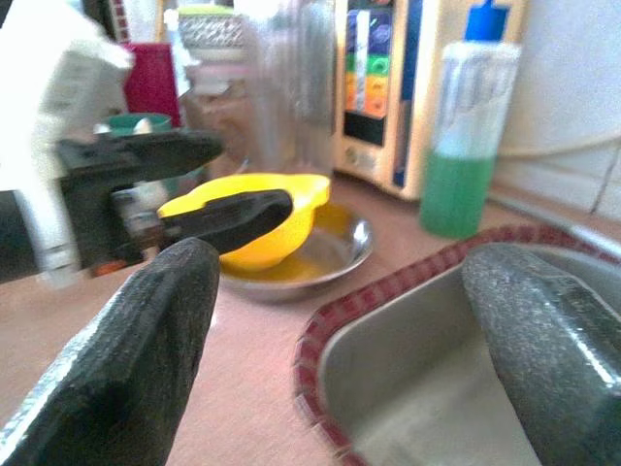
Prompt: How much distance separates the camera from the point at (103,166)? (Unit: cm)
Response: 17.5 cm

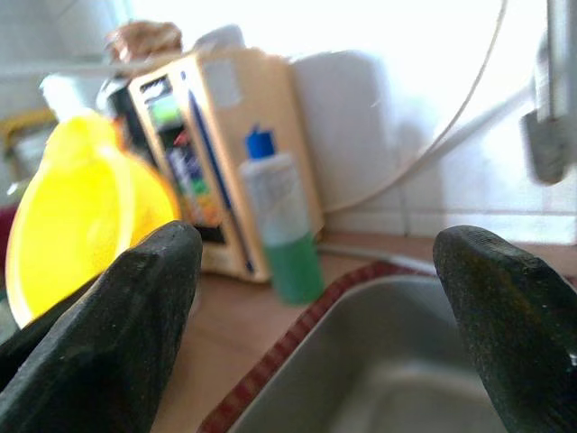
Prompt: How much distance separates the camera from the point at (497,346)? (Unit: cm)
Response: 7.3 cm

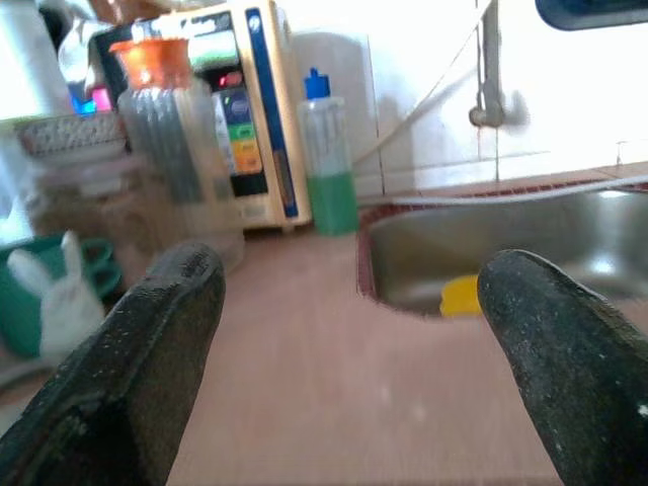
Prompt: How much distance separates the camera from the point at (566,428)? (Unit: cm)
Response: 7.2 cm

